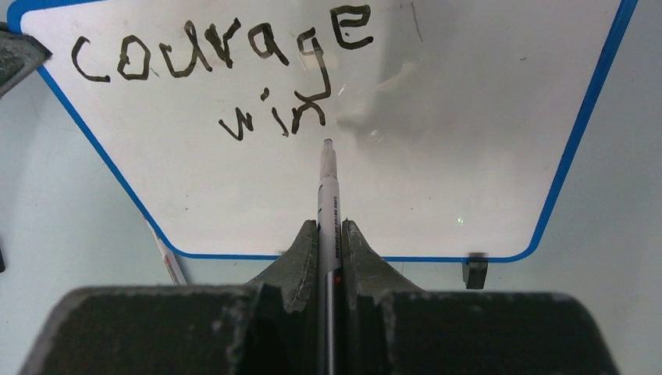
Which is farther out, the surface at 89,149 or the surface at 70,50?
The surface at 89,149 is farther.

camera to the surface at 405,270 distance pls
The surface at 405,270 sits about 283 millimeters away.

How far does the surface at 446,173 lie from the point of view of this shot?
Looks like 198 millimeters.

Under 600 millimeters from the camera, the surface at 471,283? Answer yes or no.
Yes

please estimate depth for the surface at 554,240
267 millimeters from the camera.

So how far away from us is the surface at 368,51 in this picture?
It's about 156 millimeters away.

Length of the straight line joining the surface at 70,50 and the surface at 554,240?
352 millimeters or so.

